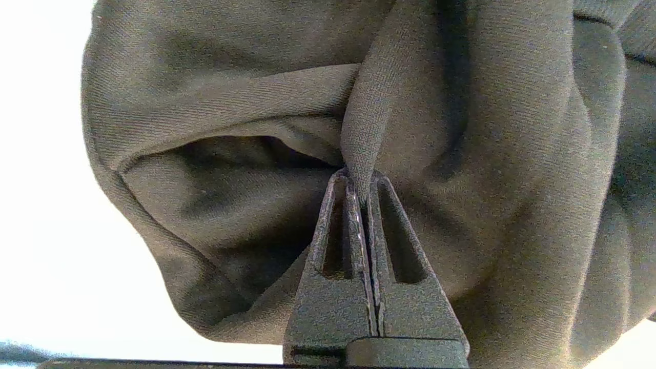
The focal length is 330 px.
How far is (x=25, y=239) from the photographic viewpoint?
14.8cm

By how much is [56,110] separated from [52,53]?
0.022m

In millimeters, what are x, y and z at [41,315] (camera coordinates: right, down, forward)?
(-140, 63, 161)

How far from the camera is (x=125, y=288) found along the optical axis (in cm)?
17.1

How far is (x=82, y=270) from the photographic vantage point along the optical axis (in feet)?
0.525

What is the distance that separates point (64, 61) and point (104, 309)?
12.0cm

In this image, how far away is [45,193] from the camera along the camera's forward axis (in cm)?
14.4

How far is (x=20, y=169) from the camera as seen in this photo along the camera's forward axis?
138 mm

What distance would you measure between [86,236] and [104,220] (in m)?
0.011

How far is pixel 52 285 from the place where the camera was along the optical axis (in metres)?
0.158

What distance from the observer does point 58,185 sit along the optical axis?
14.5 centimetres

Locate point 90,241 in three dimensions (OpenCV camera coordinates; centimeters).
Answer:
(-11.3, 2.6, 15.7)

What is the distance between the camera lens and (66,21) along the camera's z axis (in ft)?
0.420

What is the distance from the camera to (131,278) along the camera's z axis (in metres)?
0.170

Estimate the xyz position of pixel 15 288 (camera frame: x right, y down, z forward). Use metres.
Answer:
(-0.145, 0.047, 0.153)

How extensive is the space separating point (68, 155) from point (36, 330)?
0.093 m

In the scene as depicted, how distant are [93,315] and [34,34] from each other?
0.434ft
